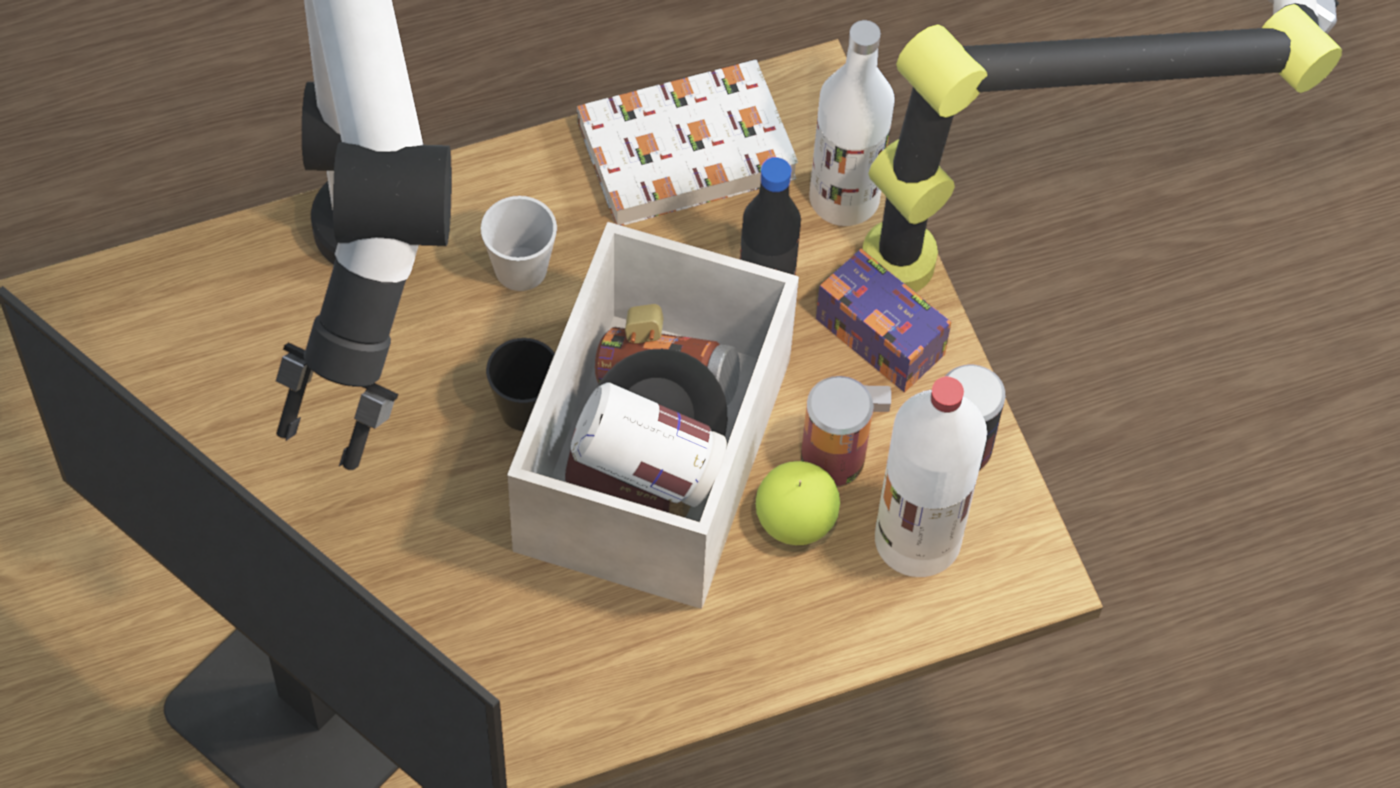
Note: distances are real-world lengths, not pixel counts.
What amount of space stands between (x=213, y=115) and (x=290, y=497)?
4.232 feet

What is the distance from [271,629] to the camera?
273.2 cm

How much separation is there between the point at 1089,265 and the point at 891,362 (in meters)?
1.094

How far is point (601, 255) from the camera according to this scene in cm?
300.2

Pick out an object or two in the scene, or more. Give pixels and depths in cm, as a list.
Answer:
- charger (644, 323): 301.0 cm

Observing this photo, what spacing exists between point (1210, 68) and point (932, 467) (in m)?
0.508

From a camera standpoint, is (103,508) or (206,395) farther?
(206,395)

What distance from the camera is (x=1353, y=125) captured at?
167.57 inches

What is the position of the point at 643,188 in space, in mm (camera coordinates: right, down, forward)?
(-60, -219, 3203)

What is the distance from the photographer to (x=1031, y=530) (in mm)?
3058

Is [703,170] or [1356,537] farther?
[1356,537]

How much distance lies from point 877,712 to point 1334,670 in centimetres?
59.1

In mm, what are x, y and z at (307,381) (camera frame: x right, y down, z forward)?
(-361, -12, 2773)

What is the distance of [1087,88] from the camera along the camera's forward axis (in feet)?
14.026

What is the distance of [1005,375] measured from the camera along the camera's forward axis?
404.8 centimetres

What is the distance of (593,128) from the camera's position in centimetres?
323.8

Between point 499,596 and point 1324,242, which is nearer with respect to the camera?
point 499,596

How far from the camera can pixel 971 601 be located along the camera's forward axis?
9.902 ft
